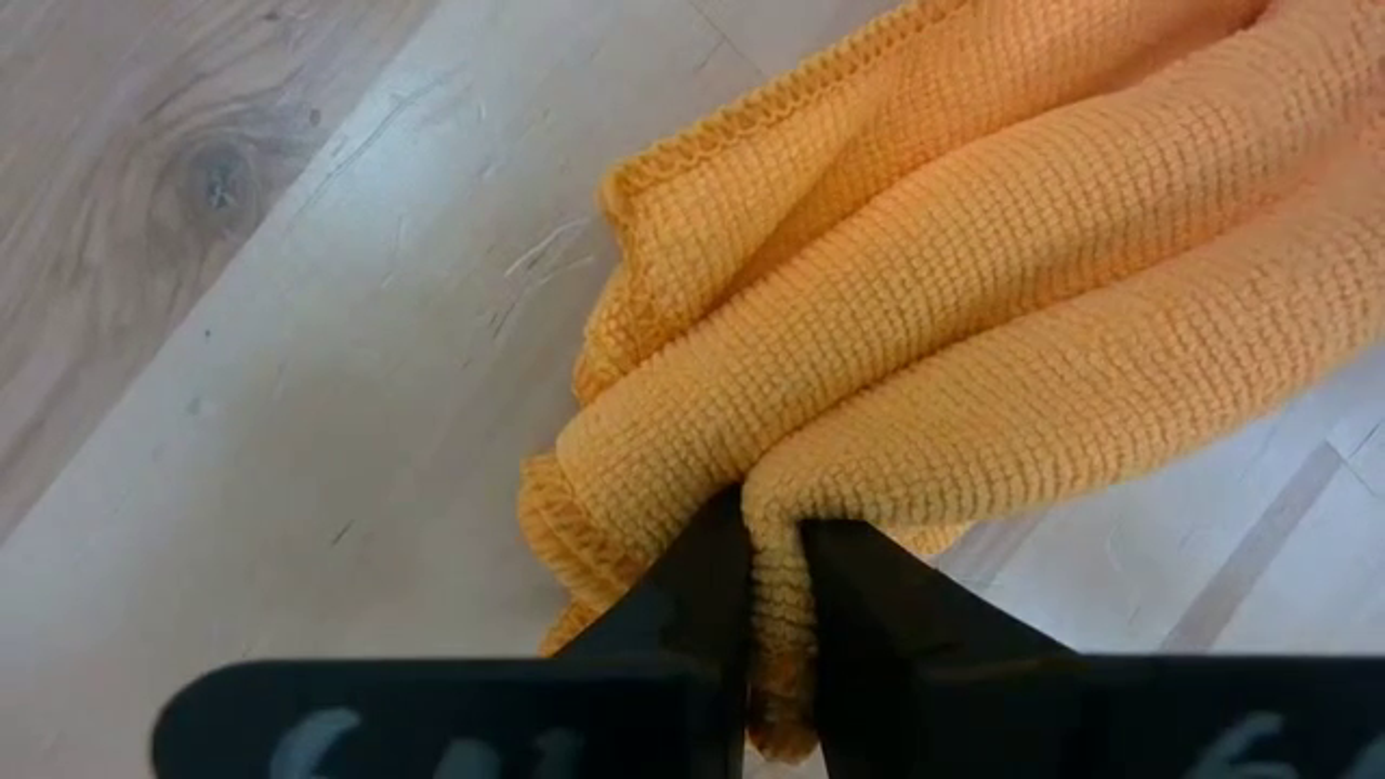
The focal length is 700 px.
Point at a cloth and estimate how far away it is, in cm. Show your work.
Location: (1003, 252)
Endpoints: (783, 75), (1085, 490)
Span in the image = sqrt((1085 - 783)^2 + (490 - 75)^2) = 513 px
True span ≈ 7.3 cm
Depth = focal length * true span / span in the image = 700 * 7.3 / 513 = 10.0 cm
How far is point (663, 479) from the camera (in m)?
0.100
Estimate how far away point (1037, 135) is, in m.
0.106
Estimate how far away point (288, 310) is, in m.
0.108
